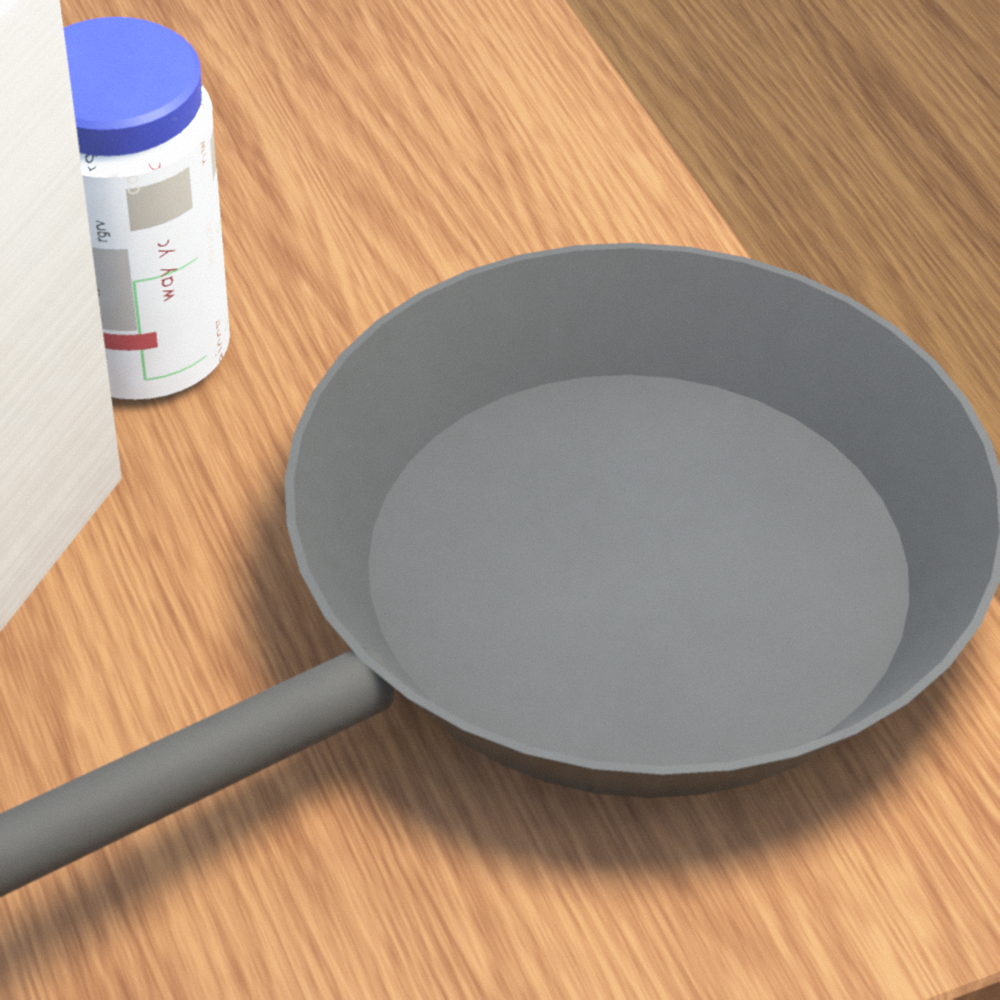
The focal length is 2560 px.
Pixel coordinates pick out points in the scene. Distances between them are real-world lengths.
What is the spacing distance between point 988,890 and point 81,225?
35.5 centimetres

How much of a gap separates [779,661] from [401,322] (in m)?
0.181

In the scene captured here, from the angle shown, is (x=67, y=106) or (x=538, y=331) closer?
(x=67, y=106)

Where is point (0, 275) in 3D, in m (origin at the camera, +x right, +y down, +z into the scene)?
(-0.152, -0.068, 0.781)

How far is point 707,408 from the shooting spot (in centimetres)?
93.5

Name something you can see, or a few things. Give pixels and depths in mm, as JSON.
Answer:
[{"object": "jar", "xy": [149, 203], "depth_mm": 865}]

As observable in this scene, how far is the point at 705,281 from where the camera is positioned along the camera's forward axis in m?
0.933

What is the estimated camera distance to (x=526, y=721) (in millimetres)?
835

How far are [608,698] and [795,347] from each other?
0.163 m

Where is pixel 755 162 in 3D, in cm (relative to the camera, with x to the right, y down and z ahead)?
(22.0, -29.1, 221.1)

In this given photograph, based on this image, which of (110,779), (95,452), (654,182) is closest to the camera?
(110,779)

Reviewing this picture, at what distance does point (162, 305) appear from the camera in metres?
0.900

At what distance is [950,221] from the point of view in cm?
216.3

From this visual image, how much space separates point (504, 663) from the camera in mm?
852

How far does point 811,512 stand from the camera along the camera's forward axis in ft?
2.955

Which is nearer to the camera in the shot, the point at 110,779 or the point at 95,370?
the point at 110,779

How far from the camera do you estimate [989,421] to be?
2.003 meters

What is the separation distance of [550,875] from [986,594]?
16.7 cm
